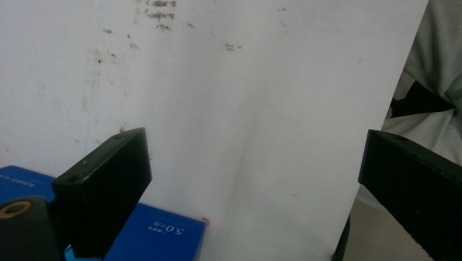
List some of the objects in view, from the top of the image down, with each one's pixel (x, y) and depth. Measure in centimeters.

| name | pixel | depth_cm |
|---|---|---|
| gray fabric | [435, 58] | 35.2 |
| blue box | [149, 234] | 22.8 |

